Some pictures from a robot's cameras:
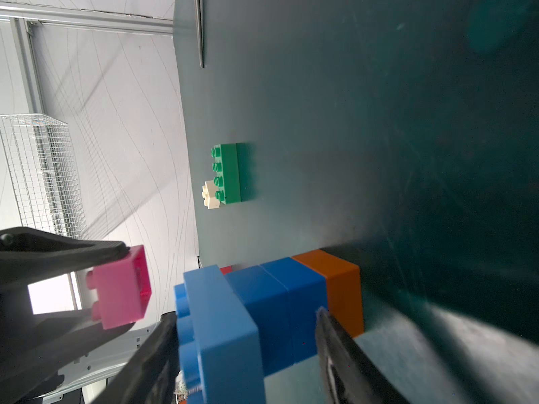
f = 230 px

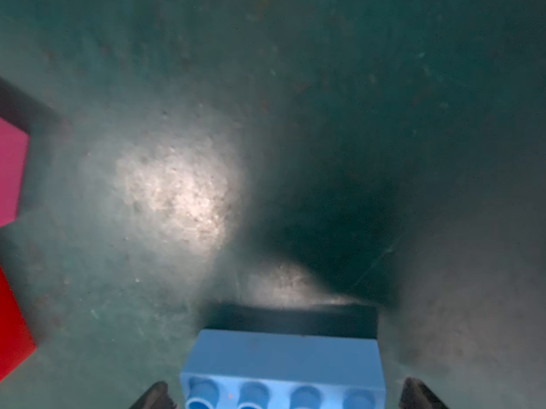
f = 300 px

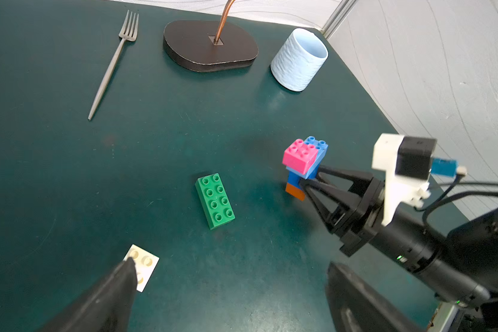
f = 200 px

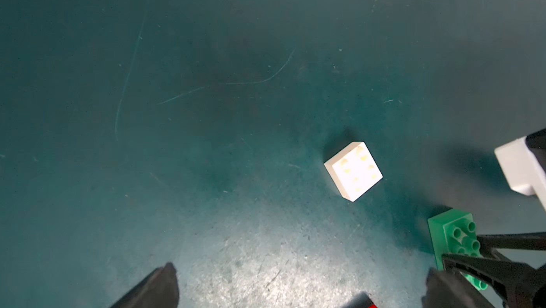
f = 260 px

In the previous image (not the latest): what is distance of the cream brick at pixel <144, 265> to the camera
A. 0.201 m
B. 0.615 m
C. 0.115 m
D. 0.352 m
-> A
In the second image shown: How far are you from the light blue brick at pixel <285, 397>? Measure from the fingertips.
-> 0.010 m
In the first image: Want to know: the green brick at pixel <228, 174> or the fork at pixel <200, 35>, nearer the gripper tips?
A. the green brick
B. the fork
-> A
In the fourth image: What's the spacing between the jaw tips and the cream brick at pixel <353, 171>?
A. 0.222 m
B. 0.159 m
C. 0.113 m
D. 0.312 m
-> C
